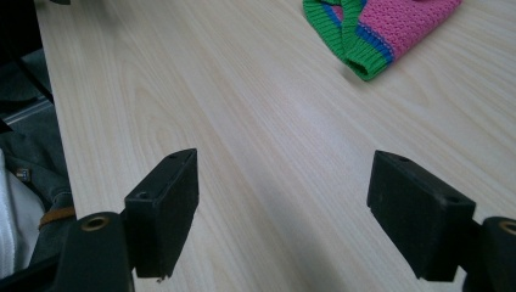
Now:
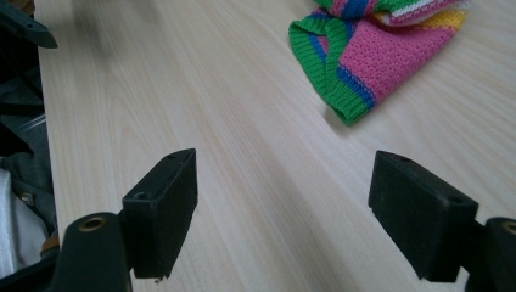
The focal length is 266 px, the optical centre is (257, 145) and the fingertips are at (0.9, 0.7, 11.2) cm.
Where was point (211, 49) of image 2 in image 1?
[224, 17]
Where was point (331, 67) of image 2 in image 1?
[347, 30]
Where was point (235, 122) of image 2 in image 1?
[254, 81]
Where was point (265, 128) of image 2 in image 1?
[286, 86]
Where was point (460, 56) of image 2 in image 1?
[467, 22]
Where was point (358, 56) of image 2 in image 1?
[377, 14]
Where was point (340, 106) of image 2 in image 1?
[361, 60]
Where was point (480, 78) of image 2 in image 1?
[487, 40]
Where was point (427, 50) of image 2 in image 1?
[439, 13]
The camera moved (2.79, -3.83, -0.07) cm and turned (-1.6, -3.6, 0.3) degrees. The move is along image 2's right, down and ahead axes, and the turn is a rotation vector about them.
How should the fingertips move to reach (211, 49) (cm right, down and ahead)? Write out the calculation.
Match in image 1: (224, 17)
Lens distortion: small
Corrected for the turn = (224, 17) rotated by (1.6, 3.6, -0.3) degrees = (240, 9)
Shift in y = 9 − 49 = -40 px
Pixels from centre = 9 − 145 = -136 px
Depth = (focal length × move down − pixels from centre × move ahead) / shift = (266 × (-3.83) − (-136) × (-0.07)) / (-40) = (-1018.78 − 9.52) / (-40) = -1028.3 / (-40) = 25.7 cm
Right of the camera = (x − centre x) × depth / focal length = (211 − 257) × 25.7 / 266 = -4.4 cm
Down from the camera = (y − centre y) × depth / focal length = (49 − 145) × 25.7 / 266 = -9.3 cm
From the fingertips = (right, down, depth) − fingertips = (-4.4, -9.3, 25.7) − (0.9, 0.7, 11.2) = (-5.3, -10.0, 14.5) cm
Between the fingers? no
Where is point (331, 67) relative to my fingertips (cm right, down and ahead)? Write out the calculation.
Match in image 1: (347, 30)
Lens distortion: small
Corrected for the turn = (347, 30) rotated by (1.6, 3.6, -0.3) degrees = (367, 18)
Shift in y = 18 − 67 = -49 px
Pixels from centre = 18 − 145 = -127 px
Depth = (focal length × move down − pixels from centre × move ahead) / shift = (266 × (-3.83) − (-127) × (-0.07)) / (-49) = (-1018.78 − 8.89) / (-49) = -1027.67 / (-49) = 21.0 cm
Right of the camera = (x − centre x) × depth / focal length = (331 − 257) × 21.0 / 266 = 5.8 cm
Down from the camera = (y − centre y) × depth / focal length = (67 − 145) × 21.0 / 266 = -6.2 cm
From the fingertips = (right, down, depth) − fingertips = (5.8, -6.2, 21.0) − (0.9, 0.7, 11.2) = (4.9, -6.9, 9.8) cm
Between the fingers? no
